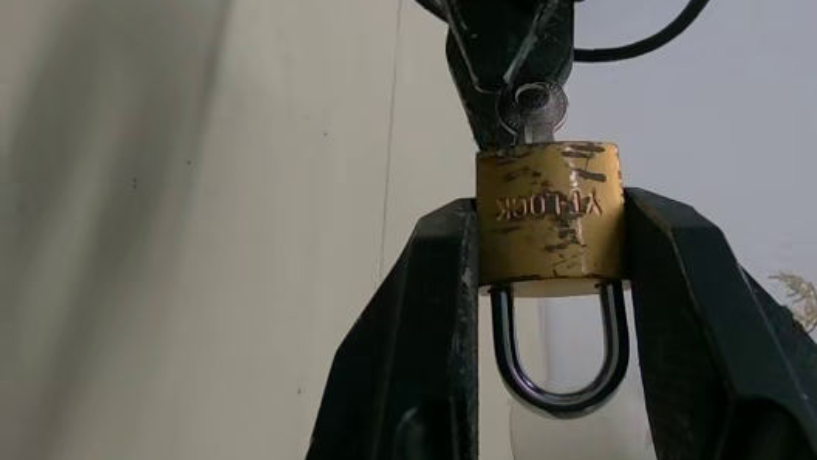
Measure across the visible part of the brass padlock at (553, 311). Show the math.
True span ≈ 4.1 cm
Opposite edges: (547, 143), (558, 417)
Apparent span = √((558 - 547)² + (417 - 143)²) = 274 px
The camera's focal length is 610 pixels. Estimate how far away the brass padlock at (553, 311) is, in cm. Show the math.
Depth = focal length · true span / apparent span = 610 · 4.1 / 274 = 9.1 cm
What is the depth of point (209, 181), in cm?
24.5
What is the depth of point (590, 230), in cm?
9.2
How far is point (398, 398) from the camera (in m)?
0.060
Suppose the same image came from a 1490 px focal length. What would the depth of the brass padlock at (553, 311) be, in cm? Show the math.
Depth = focal length · true span / apparent span = 1490 · 4.1 / 274 = 22.3 cm
